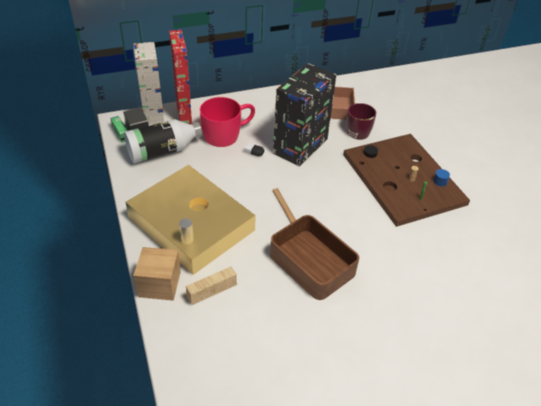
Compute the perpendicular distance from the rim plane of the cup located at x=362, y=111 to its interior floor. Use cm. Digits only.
5.3
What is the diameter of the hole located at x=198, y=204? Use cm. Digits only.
3.4
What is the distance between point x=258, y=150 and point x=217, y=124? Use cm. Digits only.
9.6
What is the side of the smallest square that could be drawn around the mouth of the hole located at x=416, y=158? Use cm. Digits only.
2.3
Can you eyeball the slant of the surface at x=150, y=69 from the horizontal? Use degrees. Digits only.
90
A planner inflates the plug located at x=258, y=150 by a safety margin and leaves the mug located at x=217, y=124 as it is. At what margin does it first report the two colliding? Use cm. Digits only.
2.8
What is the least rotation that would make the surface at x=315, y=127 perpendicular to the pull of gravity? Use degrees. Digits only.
90
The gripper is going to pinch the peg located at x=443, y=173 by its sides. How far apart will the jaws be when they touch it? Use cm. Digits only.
2.7
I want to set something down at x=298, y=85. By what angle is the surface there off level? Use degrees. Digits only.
0
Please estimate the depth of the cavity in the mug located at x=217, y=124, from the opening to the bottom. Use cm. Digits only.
6.6
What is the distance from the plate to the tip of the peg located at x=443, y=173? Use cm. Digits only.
2.1
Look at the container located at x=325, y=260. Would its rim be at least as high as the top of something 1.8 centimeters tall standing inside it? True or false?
True
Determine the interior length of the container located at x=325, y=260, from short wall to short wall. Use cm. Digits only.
12.4
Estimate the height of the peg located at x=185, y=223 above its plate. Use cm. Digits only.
4.0
